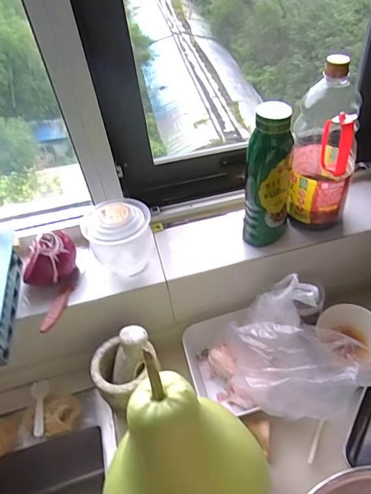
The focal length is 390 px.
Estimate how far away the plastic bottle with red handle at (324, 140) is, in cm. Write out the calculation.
Endpoints: (332, 53), (317, 229)
True size ≈ 30.2 cm
Size in pixels = sqrt((332 - 317)^2 + (229 - 53)^2) = 177 px
Distance = focal length * true size / size in pixels = 390 * 30.2 / 177 = 66.5 cm
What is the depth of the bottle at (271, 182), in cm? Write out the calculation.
Endpoints: (274, 101), (262, 247)
True size ≈ 24.5 cm
Size in pixels = sqrt((274 - 262)^2 + (247 - 101)^2) = 146 px
Distance = focal length * true size / size in pixels = 390 * 24.5 / 146 = 65.4 cm
